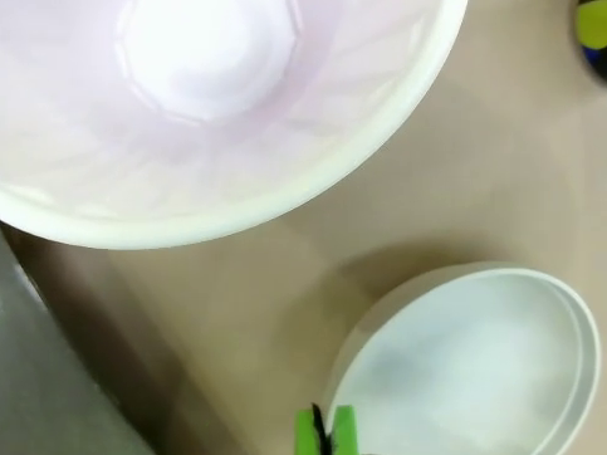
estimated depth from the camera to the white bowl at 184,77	15 centimeters
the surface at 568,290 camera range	13 centimeters
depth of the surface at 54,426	17 centimeters
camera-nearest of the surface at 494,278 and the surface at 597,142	The surface at 494,278
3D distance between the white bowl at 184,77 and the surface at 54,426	16 centimeters
